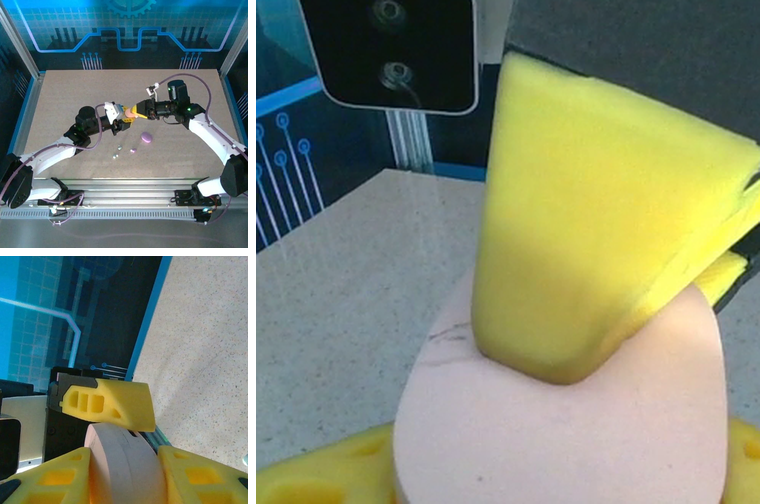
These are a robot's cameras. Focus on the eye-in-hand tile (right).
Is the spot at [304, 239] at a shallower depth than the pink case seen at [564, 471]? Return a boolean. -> False
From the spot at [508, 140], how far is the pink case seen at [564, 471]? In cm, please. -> 3.7 centimeters
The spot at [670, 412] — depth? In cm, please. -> 6.8 centimeters
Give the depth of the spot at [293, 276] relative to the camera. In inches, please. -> 24.9 inches
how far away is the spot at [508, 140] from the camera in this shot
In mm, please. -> 70 millimeters
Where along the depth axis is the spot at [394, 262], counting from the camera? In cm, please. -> 63.5 centimeters
